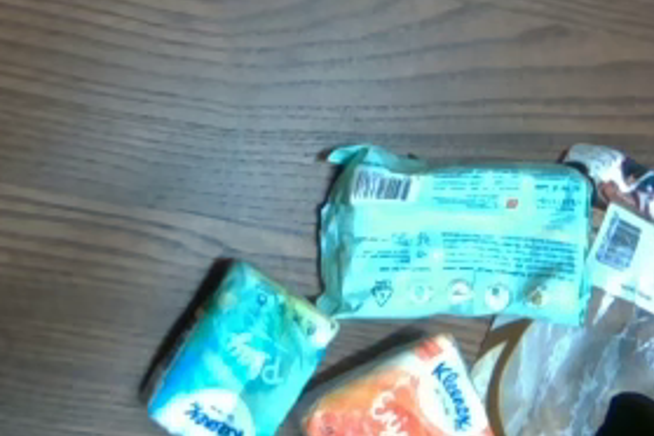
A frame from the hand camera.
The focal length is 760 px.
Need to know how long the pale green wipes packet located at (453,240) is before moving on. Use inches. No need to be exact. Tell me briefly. It measures roughly 5 inches.
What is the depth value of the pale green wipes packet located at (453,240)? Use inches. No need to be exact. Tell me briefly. It's about 13 inches away.
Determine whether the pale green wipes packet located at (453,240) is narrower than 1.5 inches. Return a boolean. false
